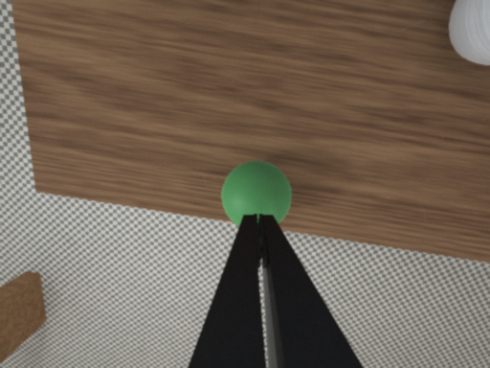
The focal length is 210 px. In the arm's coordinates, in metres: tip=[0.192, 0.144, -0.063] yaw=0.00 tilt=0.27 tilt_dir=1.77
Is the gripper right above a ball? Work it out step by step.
Ball: pixel (256, 192)
Where the gripper would land: (257, 209)
Offset right in the picture ≈ -0.001 m
Offset up in the picture ≈ 0.011 m
Picture right, in the arm's axes = (cos(yaw), sin(yaw)) = (cos(0.00), sin(0.00)) = (1.000, 0.000)
Picture up, in the arm's axes = (-sin(yaw), cos(yaw)) = (0.000, 1.000)
Move = offset right · picture right + offset up · picture up = -0.001 · (1.000, 0.000) + 0.011 · (0.000, 1.000) = (-0.001, 0.011) m
Target = tip + move = (0.192, 0.144) + (-0.001, 0.011) = (0.191, 0.155) m
Distance to move = √((-0.001)² + 0.011²) = 0.011 m
Lined up (within 0.02 m)? 0.011 < 0.02, so yes
